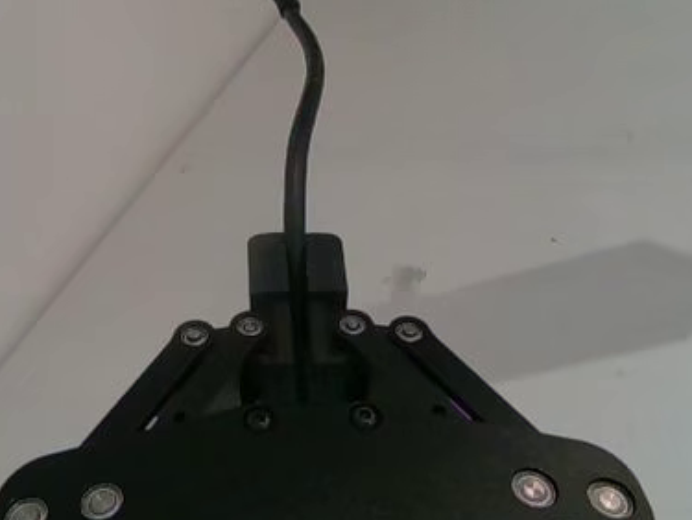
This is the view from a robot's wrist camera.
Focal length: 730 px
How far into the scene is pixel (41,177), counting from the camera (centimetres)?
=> 55.9 centimeters
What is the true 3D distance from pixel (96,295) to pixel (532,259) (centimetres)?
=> 32.7 centimeters
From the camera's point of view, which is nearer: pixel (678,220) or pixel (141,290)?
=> pixel (678,220)
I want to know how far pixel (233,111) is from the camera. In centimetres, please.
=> 69.7 centimeters
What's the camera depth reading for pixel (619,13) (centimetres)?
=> 57.2 centimeters
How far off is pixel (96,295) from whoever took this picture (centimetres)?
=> 55.4 centimeters
